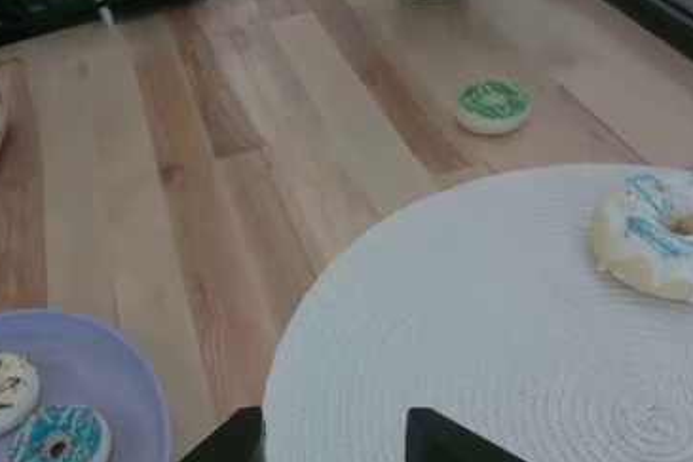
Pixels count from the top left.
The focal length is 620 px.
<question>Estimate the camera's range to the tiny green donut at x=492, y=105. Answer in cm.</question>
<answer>43 cm.</answer>
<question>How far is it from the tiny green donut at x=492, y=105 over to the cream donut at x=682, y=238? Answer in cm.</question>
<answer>17 cm.</answer>
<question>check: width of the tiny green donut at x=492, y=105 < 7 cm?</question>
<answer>Yep.</answer>
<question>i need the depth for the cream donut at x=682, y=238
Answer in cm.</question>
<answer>31 cm.</answer>
